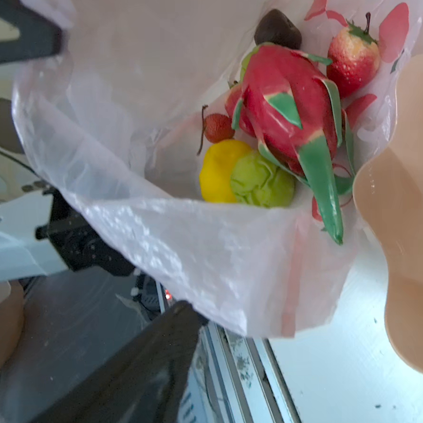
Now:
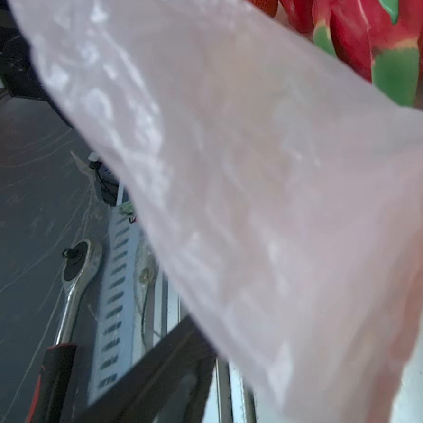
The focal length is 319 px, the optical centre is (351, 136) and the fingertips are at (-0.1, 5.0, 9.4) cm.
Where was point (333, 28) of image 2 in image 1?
[267, 143]
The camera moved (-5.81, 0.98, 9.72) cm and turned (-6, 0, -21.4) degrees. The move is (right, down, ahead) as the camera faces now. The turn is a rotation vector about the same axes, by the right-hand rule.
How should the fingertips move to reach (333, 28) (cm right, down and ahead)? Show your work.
In image 1: (267, 143)
Lens distortion: small
Without the rotation = (267, 143) rotated by (6, 0, 21.4) degrees = (276, 79)
Parallax in x = 276 - 333 = -57 px
Pixels from centre = 276 - 351 = -75 px
Depth = (focal length × move right - pixels from centre × move ahead) / parallax = (319 × (-5.81) - (-75) × 9.72) / (-57) = (-1853.39 - (-729)) / (-57) = -1124.39 / (-57) = 19.7 cm
Right of the camera ≈ -1.1 cm
Down from the camera ≈ -6.2 cm
From the fingertips = (right, down, depth) - fingertips = (-1.1, -6.2, 19.7) - (-0.1, 5.0, 9.4) = (-1.0, -11.2, 10.3) cm
Is that point where the fingertips would close? no
